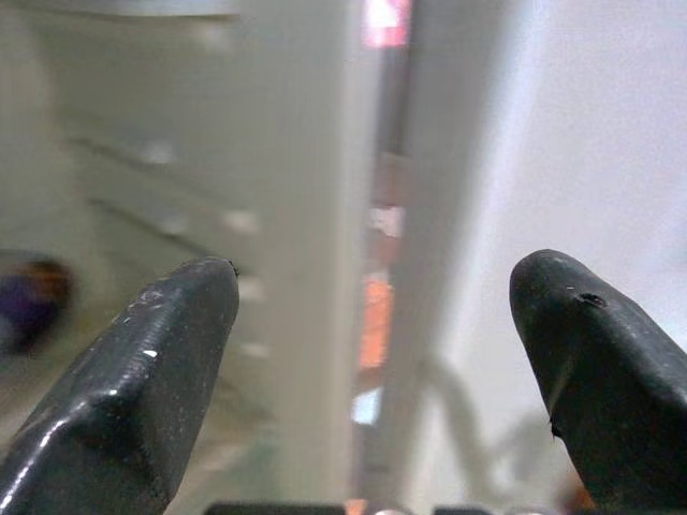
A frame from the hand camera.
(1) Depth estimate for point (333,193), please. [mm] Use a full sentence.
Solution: From the lens, point (333,193) is about 237 millimetres away.
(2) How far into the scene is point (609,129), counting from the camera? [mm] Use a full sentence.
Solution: The camera is separated from point (609,129) by 148 millimetres.
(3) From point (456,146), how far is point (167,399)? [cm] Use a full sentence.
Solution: In the real scene, point (456,146) and point (167,399) are separated by 16.6 centimetres, point to point.
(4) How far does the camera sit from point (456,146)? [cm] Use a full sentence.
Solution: Relative to the camera, point (456,146) sits at a depth of 19.5 centimetres.
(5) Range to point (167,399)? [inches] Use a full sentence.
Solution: The range from the camera to point (167,399) is 2.6 inches.
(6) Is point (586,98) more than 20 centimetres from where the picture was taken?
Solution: No.
